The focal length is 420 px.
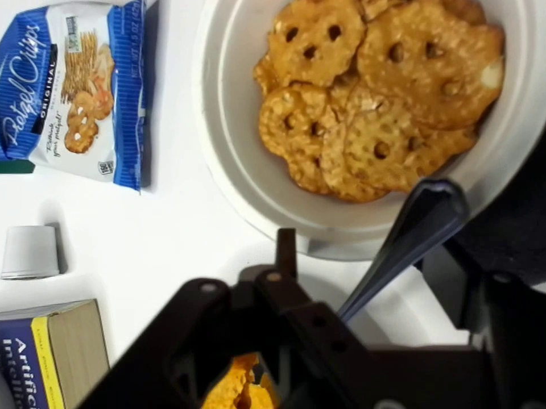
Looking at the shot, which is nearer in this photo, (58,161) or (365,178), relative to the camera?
(365,178)

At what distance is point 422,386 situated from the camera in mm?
84

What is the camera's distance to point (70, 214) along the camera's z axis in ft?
1.27

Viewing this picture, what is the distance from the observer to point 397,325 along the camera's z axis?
8.36 inches

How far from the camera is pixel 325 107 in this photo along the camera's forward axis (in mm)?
200

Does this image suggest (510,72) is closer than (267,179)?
Yes

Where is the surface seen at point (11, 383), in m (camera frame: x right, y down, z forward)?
(-0.236, 0.162, 0.383)

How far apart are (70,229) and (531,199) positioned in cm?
36.5

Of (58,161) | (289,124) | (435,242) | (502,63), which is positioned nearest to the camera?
(435,242)

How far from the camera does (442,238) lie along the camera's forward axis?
5.06 inches

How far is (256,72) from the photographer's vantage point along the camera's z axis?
0.706 feet

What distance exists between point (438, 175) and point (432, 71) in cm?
4.3

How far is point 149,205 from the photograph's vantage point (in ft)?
1.06

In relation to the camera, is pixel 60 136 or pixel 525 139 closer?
pixel 525 139

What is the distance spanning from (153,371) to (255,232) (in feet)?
0.58

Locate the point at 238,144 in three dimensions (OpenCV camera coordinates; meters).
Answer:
(-0.017, -0.030, 0.212)

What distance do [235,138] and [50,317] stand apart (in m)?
0.24

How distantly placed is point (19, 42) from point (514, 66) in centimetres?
36.8

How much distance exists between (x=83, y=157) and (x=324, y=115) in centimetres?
20.4

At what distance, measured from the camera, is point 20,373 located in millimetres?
371

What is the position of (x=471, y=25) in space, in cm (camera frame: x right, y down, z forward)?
(7.6, -6.9, 15.8)

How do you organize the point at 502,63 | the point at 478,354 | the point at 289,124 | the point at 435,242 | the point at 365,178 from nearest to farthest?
the point at 478,354 → the point at 435,242 → the point at 502,63 → the point at 365,178 → the point at 289,124

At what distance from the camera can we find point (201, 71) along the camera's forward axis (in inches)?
8.31
